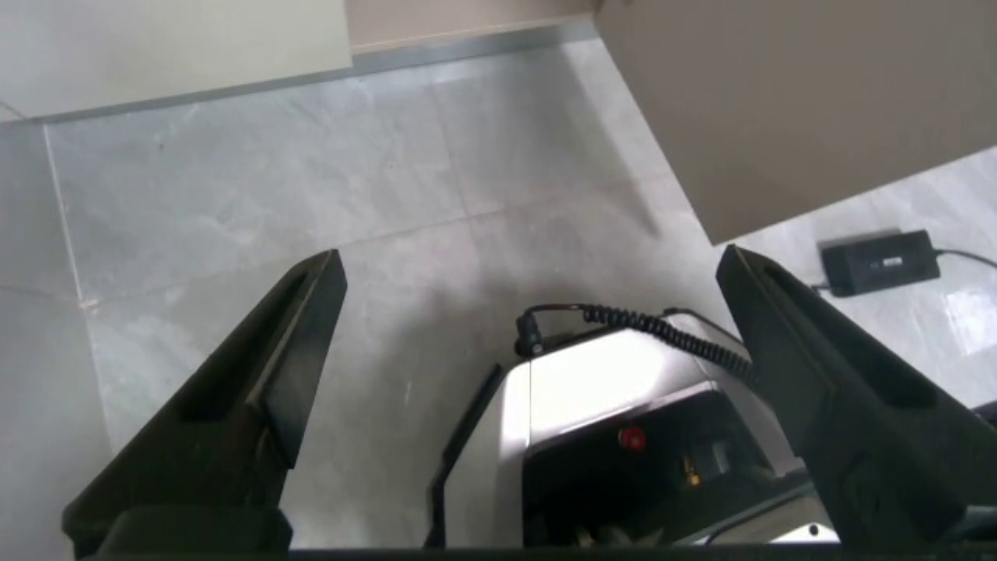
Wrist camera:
Could you tell me how long the power adapter is in the real world?
A. 21 cm
B. 40 cm
Answer: A
How wide is the power adapter, for grasping purposes?
A. 13 cm
B. 9 cm
Answer: B
